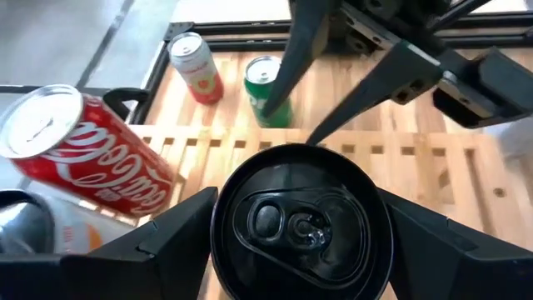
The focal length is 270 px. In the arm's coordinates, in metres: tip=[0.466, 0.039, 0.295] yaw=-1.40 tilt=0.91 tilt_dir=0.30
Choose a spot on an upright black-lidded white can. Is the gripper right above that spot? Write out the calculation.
Upright black-lidded white can: at (301, 225)
Where the gripper would land: (293, 199)
Gap right in the picture ~ 0.003 m
Gap up in the picture ~ -0.017 m
Picture right, in the arm's axes = (cos(yaw), sin(yaw)) = (cos(-1.40), sin(-1.40)) = (0.170, -0.985)
Picture up, in the arm's axes = (-sin(yaw), cos(yaw)) = (0.985, 0.170)
Move = gap right * picture right + gap up * picture up = 0.003 * (0.170, -0.985) + (-0.017) * (0.985, 0.170) = (-0.016, -0.006) m
New position = tip + move = (0.466, 0.039) + (-0.016, -0.006) = (0.450, 0.033) m
Distance to move = sqrt((-0.016)**2 + (-0.006)**2) = 0.017 m
Lined up (within 0.02 m)? 0.017 < 0.02, so yes
